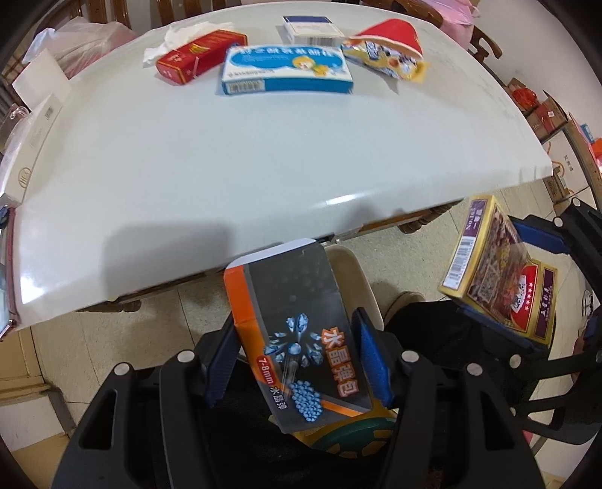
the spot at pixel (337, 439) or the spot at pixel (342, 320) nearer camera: the spot at pixel (342, 320)
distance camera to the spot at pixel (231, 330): 9.4cm
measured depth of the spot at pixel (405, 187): 14.8cm
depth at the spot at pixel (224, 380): 7.8cm
